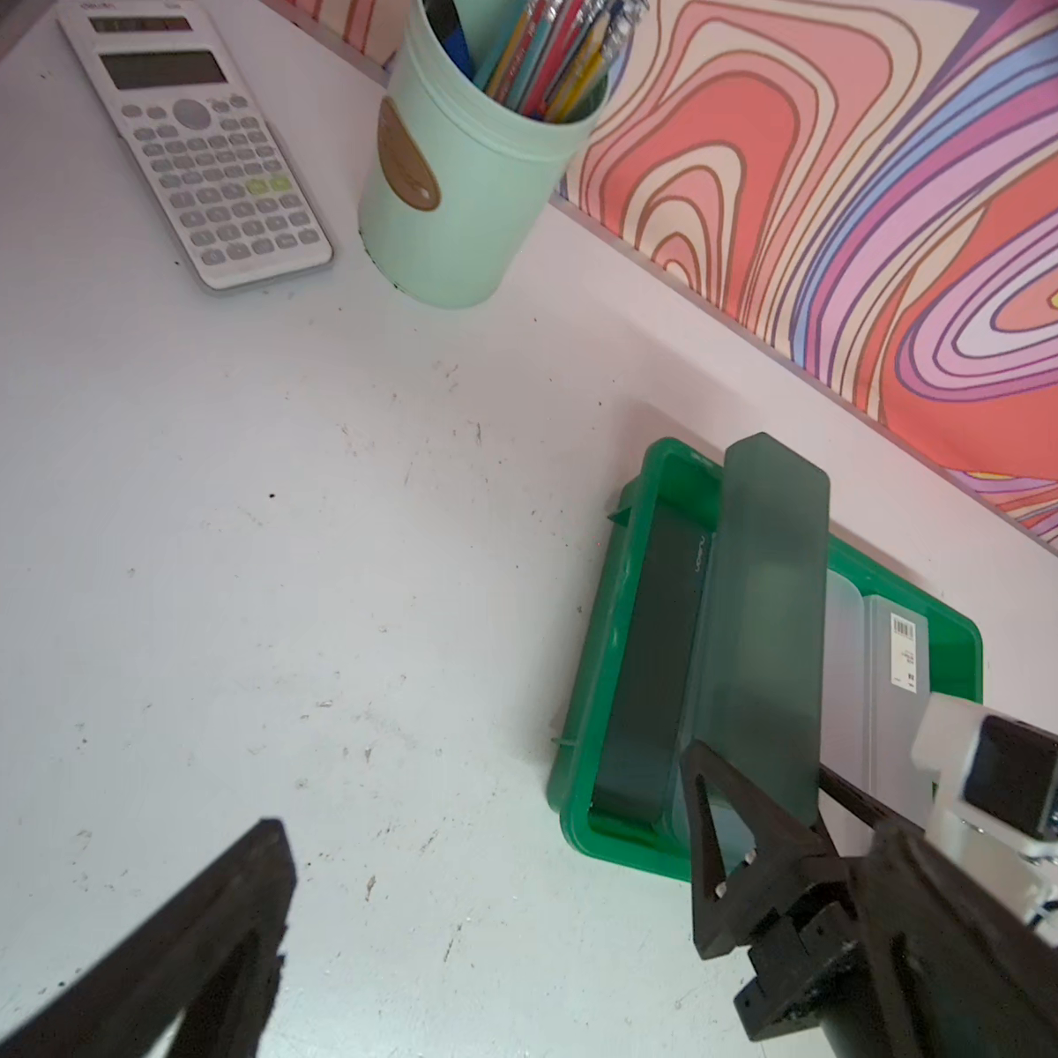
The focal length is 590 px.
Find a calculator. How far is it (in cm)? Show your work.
Location: (204, 148)
Edges: (136, 166), (256, 98)
Size in the image = sqrt((256 - 136)**2 + (166 - 98)**2) = 138 px
Actual size ~ 8.3 cm
Depth = focal length * actual size / size in the image = 590 * 8.3 / 138 = 35.5 cm
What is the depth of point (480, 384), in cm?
41.6
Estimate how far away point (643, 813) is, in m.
0.367
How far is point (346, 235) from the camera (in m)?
0.395
